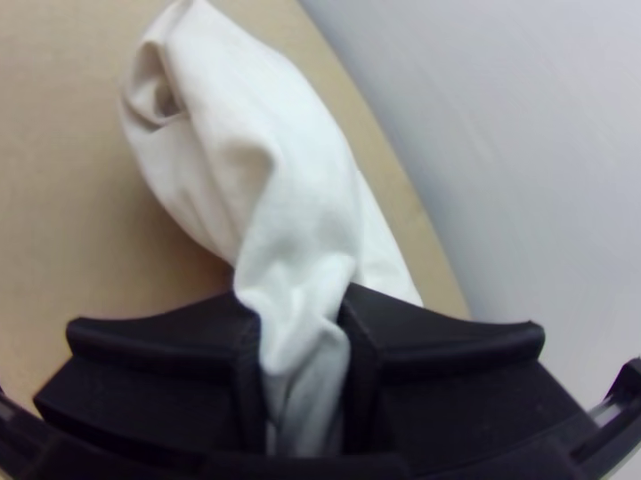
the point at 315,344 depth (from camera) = 0.07 m
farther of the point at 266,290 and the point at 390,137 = the point at 390,137
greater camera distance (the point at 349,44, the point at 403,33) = the point at 349,44
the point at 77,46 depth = 0.15 m
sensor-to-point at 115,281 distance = 0.14 m
